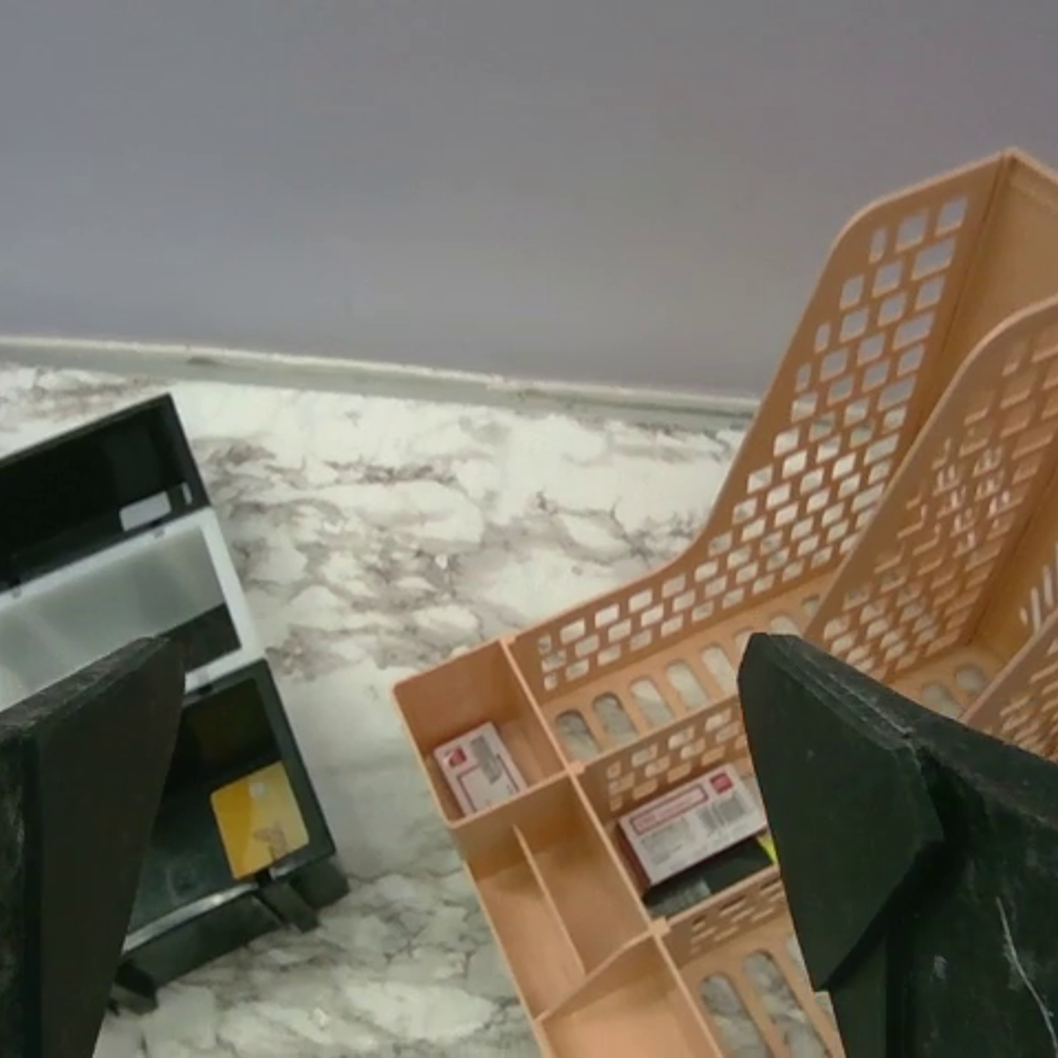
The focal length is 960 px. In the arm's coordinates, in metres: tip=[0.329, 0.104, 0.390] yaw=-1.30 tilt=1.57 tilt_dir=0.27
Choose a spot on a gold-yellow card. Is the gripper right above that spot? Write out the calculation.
Gold-yellow card: pixel (254, 803)
Going straight down, the gripper lands: below the image
Gap right in the image ≈ -0.179 m
Gap up in the image ≈ 0.150 m
Image right, in the arm's axes = (cos(yaw), sin(yaw)) = (cos(-1.30), sin(-1.30)) = (0.267, -0.964)
Image up, in the arm's axes = (-sin(yaw), cos(yaw)) = (0.964, 0.267)
Move = gap right × image right + gap up × image up = -0.179 × (0.267, -0.964) + 0.150 × (0.964, 0.267) = (0.097, 0.213) m
New position = tip + move = (0.329, 0.104) + (0.097, 0.213) = (0.426, 0.317) m
Length of the move = √(0.097² + 0.213²) = 0.234 m
Lined up (within 0.02 m)? 0.234 ≥ 0.02, so no
